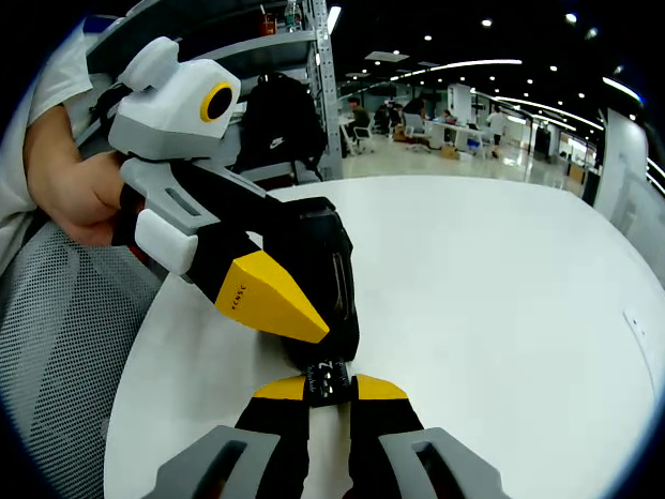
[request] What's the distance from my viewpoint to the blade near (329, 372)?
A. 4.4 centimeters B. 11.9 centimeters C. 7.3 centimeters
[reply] B
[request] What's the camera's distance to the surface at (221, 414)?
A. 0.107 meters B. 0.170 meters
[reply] A
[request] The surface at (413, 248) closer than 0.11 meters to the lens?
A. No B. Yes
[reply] A
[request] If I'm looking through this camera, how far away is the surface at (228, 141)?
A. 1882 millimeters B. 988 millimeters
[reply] B
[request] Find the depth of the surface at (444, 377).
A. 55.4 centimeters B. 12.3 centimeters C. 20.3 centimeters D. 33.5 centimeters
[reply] B
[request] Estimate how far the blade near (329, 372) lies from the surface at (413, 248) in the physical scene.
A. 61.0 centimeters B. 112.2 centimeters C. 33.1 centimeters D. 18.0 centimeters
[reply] D
